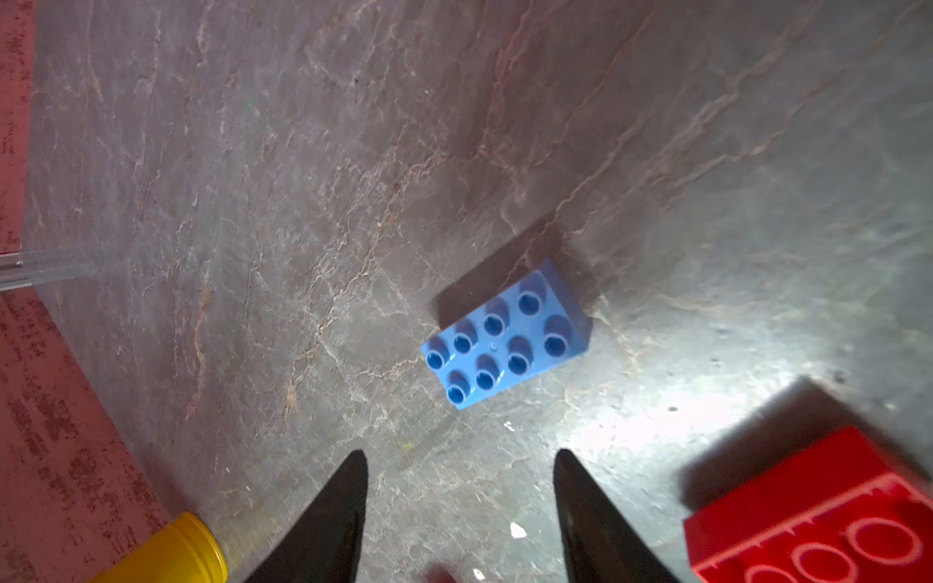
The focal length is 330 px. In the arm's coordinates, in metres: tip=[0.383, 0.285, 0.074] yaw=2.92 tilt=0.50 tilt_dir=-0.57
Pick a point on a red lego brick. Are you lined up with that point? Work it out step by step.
Red lego brick: pixel (831, 519)
Going straight down, the gripper lands at: (510, 394)
Gap right in the picture ≈ 0.098 m
Gap up in the picture ≈ -0.013 m
Picture right, in the arm's axes = (cos(yaw), sin(yaw)) = (cos(2.92), sin(2.92)) = (-0.976, 0.220)
Picture up, in the arm's axes = (-sin(yaw), cos(yaw)) = (-0.220, -0.976)
Move = gap right × picture right + gap up × picture up = 0.098 × (-0.976, 0.220) + (-0.013) × (-0.220, -0.976) = (-0.093, 0.034) m
New position = tip + move = (0.383, 0.285) + (-0.093, 0.034) = (0.290, 0.319) m
Length of the move = √((-0.093)² + 0.034²) = 0.099 m
Lined up (within 0.02 m)? 0.099 ≥ 0.02, so no
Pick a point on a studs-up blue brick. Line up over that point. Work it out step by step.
Studs-up blue brick: pixel (516, 336)
Going straight down, the gripper lands at: (510, 394)
Gap right in the picture ≈ 0.002 m
Gap up in the picture ≈ 0.023 m
Picture right, in the arm's axes = (cos(yaw), sin(yaw)) = (cos(2.92), sin(2.92)) = (-0.976, 0.220)
Picture up, in the arm's axes = (-sin(yaw), cos(yaw)) = (-0.220, -0.976)
Move = gap right × picture right + gap up × picture up = 0.002 × (-0.976, 0.220) + 0.023 × (-0.220, -0.976) = (-0.007, -0.022) m
New position = tip + move = (0.383, 0.285) + (-0.007, -0.022) = (0.376, 0.263) m
Length of the move = √((-0.007)² + (-0.022)²) = 0.023 m
Lined up already (within 0.02 m)? 0.023 ≥ 0.02, so no
